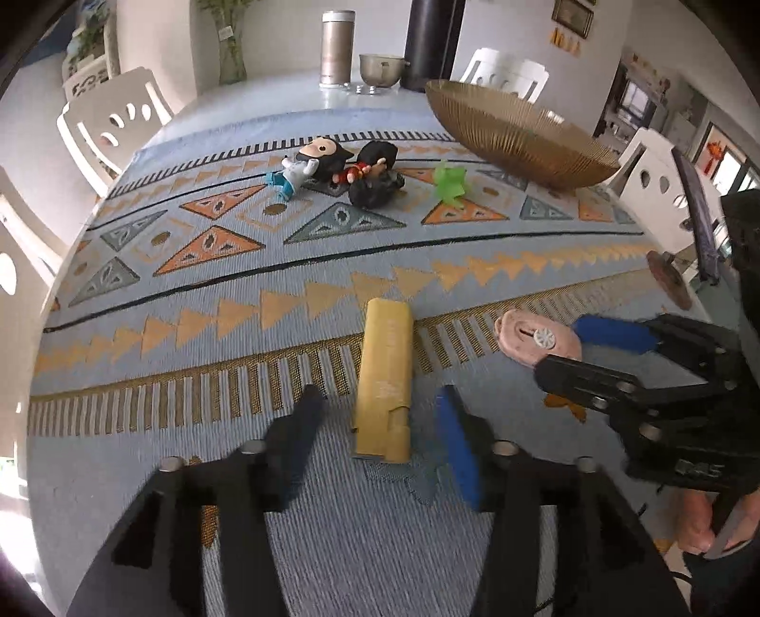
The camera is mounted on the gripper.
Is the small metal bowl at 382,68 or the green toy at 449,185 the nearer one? The green toy.
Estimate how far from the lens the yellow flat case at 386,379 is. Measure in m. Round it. Somewhere near 0.12 meters.
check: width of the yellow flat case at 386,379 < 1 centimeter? no
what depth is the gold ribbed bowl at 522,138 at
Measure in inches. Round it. Around 8 inches.
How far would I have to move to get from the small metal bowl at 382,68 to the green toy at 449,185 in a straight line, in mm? Looks like 481 millimeters.
